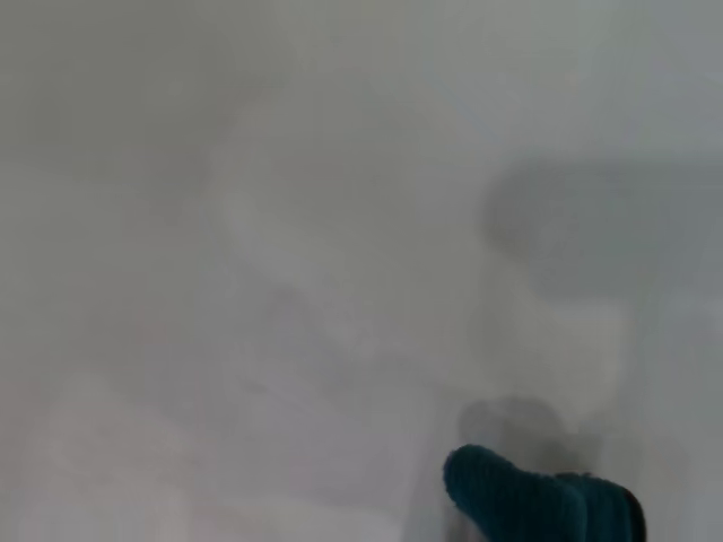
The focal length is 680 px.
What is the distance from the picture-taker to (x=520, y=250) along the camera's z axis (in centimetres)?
23.1

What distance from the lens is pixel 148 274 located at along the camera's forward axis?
236mm

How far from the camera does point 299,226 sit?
0.234 m

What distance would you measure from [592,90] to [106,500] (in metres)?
0.214

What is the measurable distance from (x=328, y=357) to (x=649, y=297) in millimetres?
109

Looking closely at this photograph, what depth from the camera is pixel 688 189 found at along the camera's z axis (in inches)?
9.12

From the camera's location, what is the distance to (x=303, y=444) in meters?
0.230

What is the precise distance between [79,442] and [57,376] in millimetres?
23

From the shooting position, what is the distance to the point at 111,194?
23.8 centimetres

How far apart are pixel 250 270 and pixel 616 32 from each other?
5.88 inches

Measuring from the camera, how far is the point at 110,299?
236mm

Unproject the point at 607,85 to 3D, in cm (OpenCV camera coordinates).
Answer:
(8.1, -6.4, 23.5)

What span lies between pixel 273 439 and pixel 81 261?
90mm

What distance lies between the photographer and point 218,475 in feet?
0.754

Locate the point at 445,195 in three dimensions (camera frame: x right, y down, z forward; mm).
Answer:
(26, -26, 233)

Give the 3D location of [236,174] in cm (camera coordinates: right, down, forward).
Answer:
(-4.6, -3.4, 23.6)

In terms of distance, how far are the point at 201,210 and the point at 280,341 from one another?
53 mm

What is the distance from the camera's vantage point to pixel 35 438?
23.3cm
